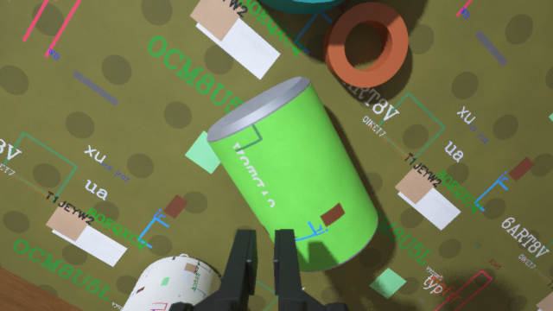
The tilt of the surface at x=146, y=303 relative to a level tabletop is 90°.
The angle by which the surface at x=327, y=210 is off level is 14°.
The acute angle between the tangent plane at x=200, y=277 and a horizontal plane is 90°.
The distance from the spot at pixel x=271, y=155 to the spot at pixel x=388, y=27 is 11.7 centimeters.
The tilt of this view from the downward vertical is 18°.
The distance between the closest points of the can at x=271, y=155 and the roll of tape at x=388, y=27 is 2.2 centimeters.
